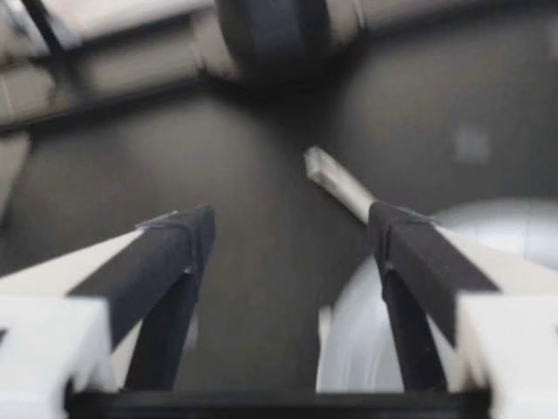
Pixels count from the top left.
**Please verify whether the lens is less than 40cm from the spot at 163,51. Answer in JSON.**
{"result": false}

**Can you tell how far the strip at 336,183 is from the camera in cm? Answer in JSON.**
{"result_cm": 49.4}

**Between the strip at 336,183 and the plate at 498,219, how far is it in cm? Answer in JSON.**
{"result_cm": 13.9}

